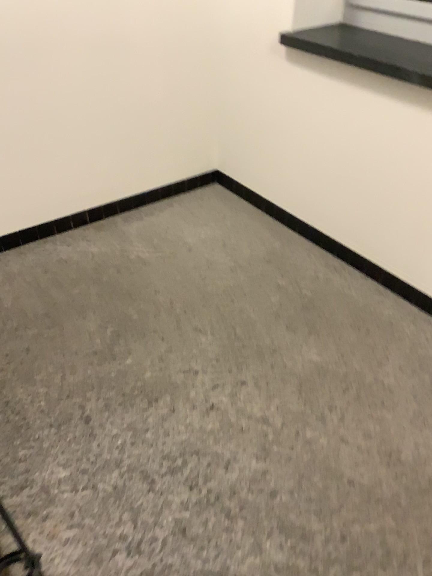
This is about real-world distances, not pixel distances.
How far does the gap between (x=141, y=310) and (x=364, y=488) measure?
1204 mm

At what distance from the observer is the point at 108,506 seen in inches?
60.2

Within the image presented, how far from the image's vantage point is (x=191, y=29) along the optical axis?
8.66 feet

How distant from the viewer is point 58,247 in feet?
8.71

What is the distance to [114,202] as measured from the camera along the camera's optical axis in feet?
9.50

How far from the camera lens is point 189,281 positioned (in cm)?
243

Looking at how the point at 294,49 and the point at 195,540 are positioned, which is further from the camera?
the point at 294,49

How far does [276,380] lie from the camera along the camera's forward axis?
193 centimetres

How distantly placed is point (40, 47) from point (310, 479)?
216 cm

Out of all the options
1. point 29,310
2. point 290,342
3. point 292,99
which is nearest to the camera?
point 290,342

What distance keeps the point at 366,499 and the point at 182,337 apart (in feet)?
3.18

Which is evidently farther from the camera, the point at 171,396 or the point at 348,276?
the point at 348,276

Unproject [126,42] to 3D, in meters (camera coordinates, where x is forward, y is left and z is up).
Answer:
(2.44, 0.45, 1.22)

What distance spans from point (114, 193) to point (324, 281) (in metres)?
1.34

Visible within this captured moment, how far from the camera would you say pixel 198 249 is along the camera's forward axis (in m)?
2.65

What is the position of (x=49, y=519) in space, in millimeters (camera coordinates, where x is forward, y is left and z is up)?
(1496, 516, -742)

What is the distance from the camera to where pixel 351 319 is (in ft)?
7.24

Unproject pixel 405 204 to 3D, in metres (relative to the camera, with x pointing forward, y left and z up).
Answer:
(2.10, -0.83, 0.34)

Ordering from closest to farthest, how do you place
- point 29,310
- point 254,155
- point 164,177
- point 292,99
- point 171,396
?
1. point 171,396
2. point 29,310
3. point 292,99
4. point 254,155
5. point 164,177

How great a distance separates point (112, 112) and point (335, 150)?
1.20m

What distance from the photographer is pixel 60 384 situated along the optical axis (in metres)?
1.91

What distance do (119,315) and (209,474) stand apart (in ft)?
2.93
